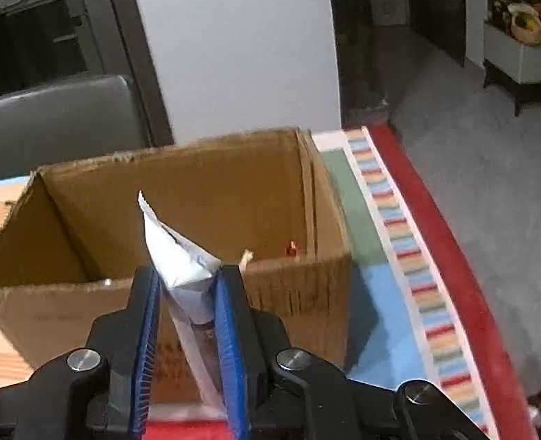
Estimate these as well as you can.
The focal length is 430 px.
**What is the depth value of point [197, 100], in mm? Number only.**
1381

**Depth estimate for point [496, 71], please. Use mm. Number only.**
2106

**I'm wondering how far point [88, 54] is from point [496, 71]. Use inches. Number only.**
84.3

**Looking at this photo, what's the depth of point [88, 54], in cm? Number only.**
147.6

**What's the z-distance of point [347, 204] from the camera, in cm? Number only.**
49.4

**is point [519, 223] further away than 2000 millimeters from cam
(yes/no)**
No

